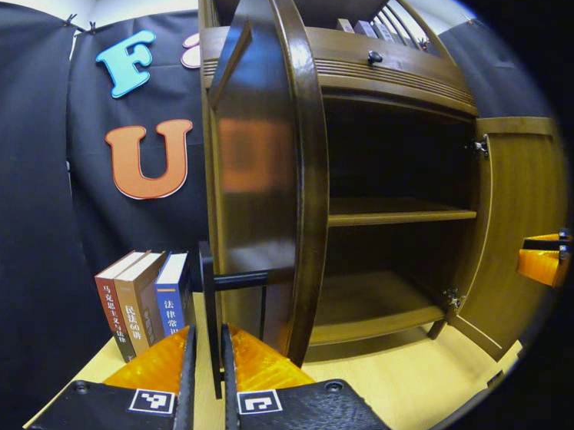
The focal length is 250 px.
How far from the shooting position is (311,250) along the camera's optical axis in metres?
0.121

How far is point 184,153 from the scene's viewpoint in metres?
0.664

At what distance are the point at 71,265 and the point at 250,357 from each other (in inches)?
31.90

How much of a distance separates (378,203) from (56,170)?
0.896 m

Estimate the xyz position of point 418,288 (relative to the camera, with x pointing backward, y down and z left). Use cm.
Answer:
(-62.2, 23.0, -40.2)

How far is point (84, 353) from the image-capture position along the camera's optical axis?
536 millimetres

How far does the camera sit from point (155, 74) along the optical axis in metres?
0.602

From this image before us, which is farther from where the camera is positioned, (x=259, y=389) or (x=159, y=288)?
(x=159, y=288)

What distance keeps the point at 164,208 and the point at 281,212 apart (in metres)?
0.677

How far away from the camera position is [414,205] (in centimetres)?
48.8

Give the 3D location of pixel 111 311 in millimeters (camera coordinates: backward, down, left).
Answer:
(-326, 204, 303)

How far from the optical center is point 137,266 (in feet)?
1.242

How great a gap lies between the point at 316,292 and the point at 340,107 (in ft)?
1.192

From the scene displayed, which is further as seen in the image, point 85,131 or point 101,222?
point 101,222

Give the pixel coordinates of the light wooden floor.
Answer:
[403, 392]

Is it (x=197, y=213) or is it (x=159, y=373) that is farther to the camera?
(x=197, y=213)

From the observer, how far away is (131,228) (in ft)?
2.265

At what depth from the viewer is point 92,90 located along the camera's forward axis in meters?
0.538
